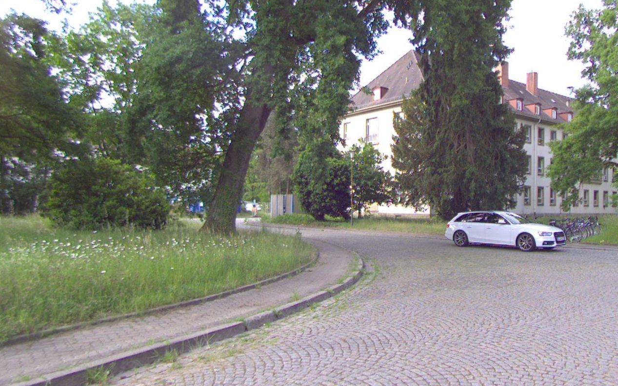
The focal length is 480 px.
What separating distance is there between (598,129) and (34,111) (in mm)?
39895

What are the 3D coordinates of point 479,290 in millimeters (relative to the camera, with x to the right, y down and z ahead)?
(3096, 1697, 8532)

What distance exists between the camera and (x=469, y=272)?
11.0 metres

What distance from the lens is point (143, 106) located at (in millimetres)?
16834

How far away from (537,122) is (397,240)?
44.5m

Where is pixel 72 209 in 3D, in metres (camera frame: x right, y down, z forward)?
(-10.81, 0.75, 22.67)

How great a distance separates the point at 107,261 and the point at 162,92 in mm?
7576

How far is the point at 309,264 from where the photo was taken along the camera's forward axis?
38.9 feet

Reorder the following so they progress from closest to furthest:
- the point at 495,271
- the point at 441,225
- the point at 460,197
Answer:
the point at 495,271
the point at 441,225
the point at 460,197

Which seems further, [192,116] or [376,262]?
[192,116]

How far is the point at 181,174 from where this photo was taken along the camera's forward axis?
851 inches

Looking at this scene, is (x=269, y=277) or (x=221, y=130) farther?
(x=221, y=130)

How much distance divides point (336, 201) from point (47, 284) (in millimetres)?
31935

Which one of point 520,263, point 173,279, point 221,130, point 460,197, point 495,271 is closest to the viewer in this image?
point 173,279

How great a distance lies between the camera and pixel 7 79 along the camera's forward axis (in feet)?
61.0

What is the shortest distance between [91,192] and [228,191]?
26.1 feet

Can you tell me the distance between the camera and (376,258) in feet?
47.3

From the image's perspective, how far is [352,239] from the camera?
2168cm

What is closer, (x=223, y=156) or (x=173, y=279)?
(x=173, y=279)

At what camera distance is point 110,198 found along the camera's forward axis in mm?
22939

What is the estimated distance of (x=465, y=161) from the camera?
3111 cm

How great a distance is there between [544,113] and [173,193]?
53.1 metres

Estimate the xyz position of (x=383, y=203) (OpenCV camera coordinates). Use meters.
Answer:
(7.89, 1.07, 50.34)
